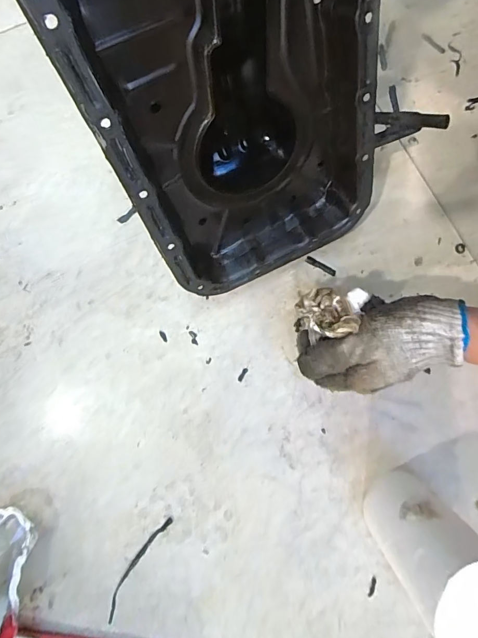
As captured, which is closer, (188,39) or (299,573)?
(188,39)

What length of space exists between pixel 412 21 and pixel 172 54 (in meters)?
0.386

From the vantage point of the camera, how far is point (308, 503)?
1.454ft

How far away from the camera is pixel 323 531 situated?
1.478 feet

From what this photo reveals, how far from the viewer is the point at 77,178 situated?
0.429m

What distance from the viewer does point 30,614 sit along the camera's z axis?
0.454 m

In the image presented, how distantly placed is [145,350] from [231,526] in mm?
189

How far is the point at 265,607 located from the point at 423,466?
20.3cm

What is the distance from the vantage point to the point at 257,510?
0.445 meters

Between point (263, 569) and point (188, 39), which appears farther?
point (263, 569)

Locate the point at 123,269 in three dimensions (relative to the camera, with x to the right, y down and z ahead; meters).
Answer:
(-0.128, -0.063, 0.435)

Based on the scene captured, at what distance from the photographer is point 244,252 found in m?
0.391

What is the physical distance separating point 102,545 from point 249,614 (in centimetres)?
15.5

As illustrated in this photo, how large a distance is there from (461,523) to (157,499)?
0.275 m

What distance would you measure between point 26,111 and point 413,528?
0.574m

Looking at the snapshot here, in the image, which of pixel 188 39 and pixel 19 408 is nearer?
pixel 188 39

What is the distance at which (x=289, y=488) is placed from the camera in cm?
44.3

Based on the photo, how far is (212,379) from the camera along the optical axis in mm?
441

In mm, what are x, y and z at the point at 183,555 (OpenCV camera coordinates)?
(-53, 213, 450)

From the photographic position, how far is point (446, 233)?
0.430 meters

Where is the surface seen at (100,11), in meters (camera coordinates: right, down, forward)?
(-0.082, -0.181, 0.191)
